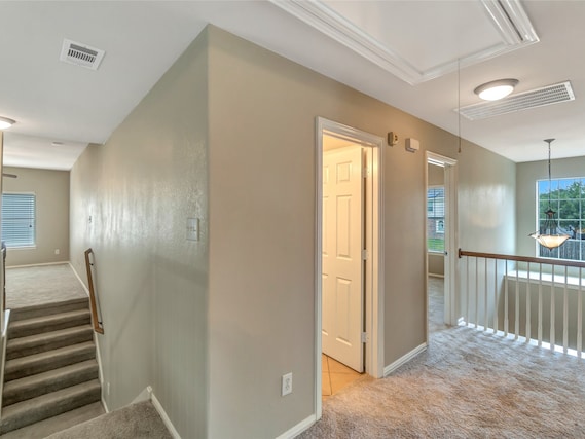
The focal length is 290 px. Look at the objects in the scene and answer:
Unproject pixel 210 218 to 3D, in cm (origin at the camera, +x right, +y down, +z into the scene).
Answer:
(-43, -1, 149)

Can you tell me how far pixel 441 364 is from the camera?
2.78m

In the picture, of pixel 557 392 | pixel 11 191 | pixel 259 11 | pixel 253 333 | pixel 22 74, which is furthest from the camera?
pixel 11 191

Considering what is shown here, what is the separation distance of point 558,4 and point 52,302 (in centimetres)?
673

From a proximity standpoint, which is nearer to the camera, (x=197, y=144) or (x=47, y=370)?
(x=197, y=144)

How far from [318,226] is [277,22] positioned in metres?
1.21

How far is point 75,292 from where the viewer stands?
528cm

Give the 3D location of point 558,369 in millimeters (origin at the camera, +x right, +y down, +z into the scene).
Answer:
(2467, 1392, 2720)

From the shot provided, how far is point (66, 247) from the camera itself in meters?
7.67

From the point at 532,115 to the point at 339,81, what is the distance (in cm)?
232

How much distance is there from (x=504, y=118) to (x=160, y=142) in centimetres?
342

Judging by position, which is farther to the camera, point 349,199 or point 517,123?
point 517,123

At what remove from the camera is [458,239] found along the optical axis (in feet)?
12.3

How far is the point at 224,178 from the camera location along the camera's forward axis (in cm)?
154

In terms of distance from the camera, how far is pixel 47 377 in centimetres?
407

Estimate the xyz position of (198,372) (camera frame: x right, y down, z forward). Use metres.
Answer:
(-0.52, 0.86, 1.60)

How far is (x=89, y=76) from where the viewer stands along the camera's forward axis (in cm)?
205

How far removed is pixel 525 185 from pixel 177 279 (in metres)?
6.72

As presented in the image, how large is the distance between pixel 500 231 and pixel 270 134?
16.6 ft

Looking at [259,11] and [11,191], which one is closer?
[259,11]

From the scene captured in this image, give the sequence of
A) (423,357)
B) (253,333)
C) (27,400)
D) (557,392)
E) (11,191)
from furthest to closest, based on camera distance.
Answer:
(11,191) → (27,400) → (423,357) → (557,392) → (253,333)

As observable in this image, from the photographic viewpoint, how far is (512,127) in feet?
11.4

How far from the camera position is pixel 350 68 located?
77.1 inches
